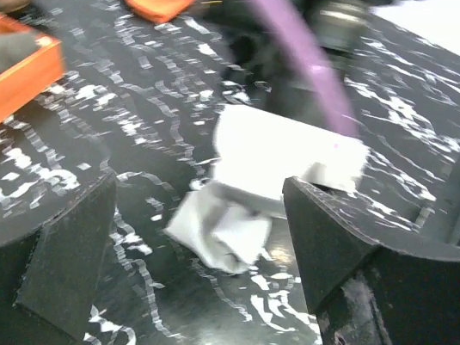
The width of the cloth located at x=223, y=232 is 6.1 cm.
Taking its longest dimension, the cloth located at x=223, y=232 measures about 8.7 cm.
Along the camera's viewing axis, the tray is 35.1 cm out.
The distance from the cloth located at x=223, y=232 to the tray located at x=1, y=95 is 27.0 cm.
